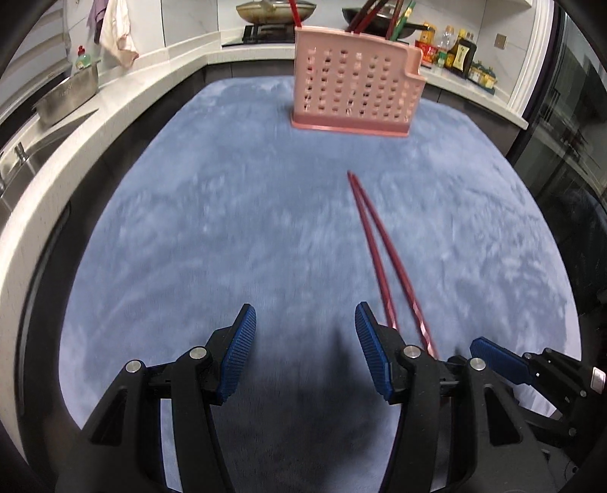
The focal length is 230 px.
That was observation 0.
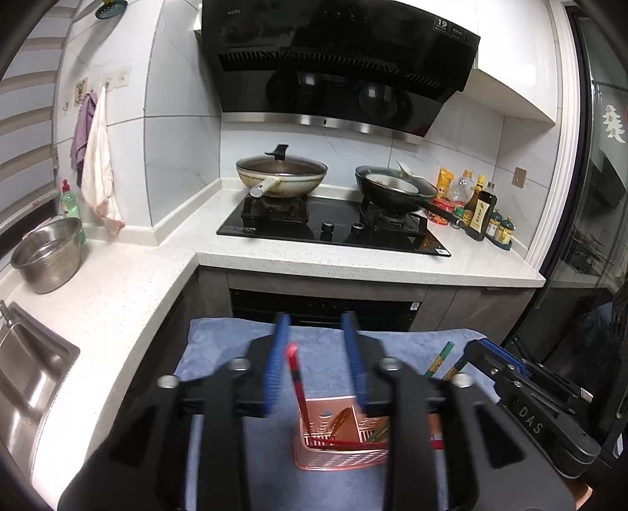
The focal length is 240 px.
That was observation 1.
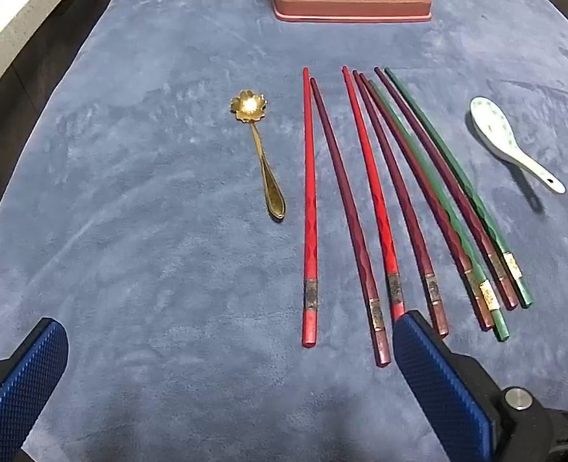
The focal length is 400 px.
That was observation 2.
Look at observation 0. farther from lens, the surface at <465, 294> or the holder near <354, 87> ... the holder near <354, 87>
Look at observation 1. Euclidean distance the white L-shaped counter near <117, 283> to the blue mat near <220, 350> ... 301 millimetres
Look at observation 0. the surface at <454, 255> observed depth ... 199 millimetres
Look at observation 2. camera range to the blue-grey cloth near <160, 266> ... 242 millimetres
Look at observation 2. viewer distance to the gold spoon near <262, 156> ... 287 millimetres
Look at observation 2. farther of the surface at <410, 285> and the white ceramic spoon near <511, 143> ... the white ceramic spoon near <511, 143>
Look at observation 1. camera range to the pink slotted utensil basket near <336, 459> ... 196 millimetres
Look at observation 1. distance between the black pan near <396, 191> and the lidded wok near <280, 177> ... 368 millimetres
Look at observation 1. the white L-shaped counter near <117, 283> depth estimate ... 419 millimetres
